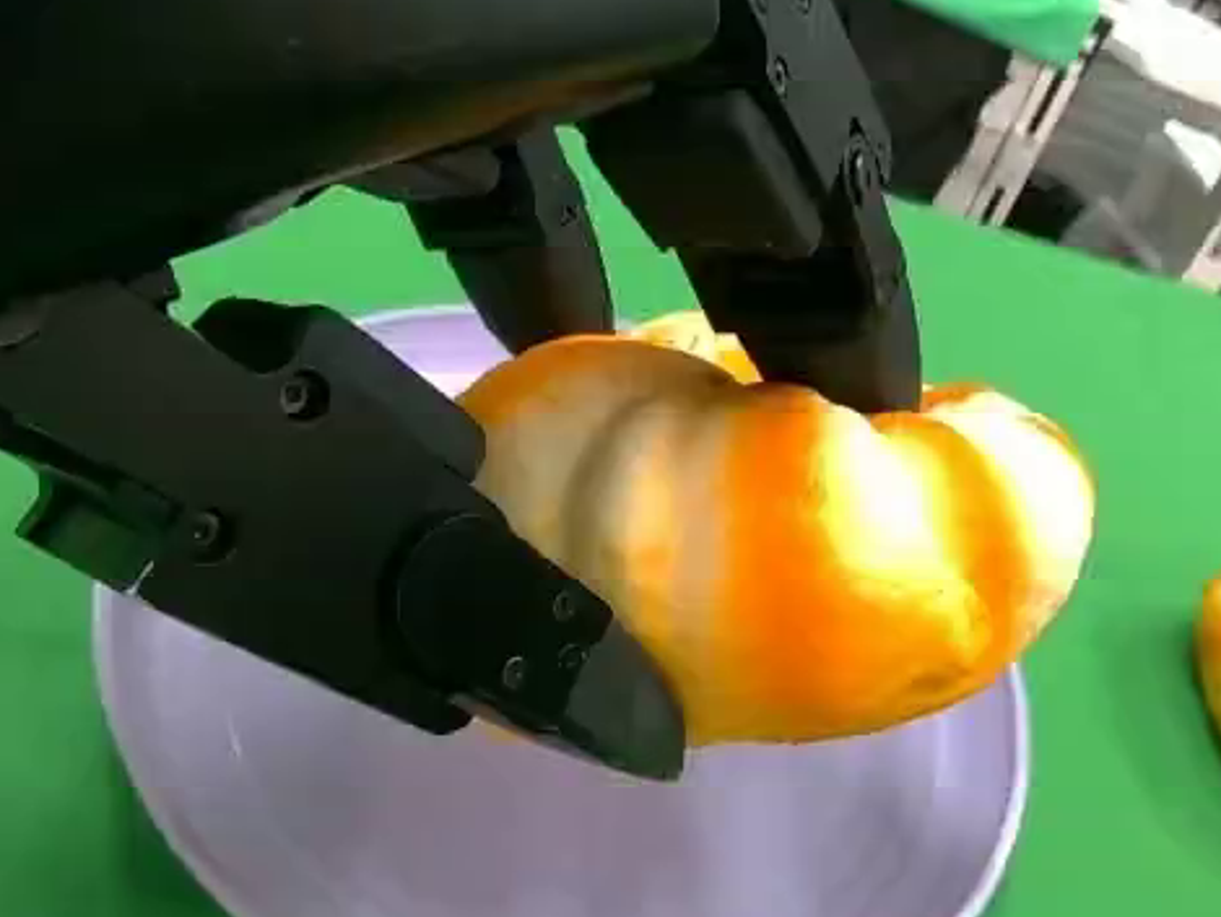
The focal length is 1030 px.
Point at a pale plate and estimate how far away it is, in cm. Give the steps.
Location: (235, 801)
Opposite edges: (126, 766), (1011, 843)
Span in the image = sqrt((1011 - 126)**2 + (843 - 766)**2) = 888 px
Real span ~ 15.9 cm
Depth = focal length * real span / span in the image = 1030 * 15.9 / 888 = 18.4 cm
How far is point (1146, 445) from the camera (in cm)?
42.1
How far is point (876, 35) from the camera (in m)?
0.971
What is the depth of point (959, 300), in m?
0.483
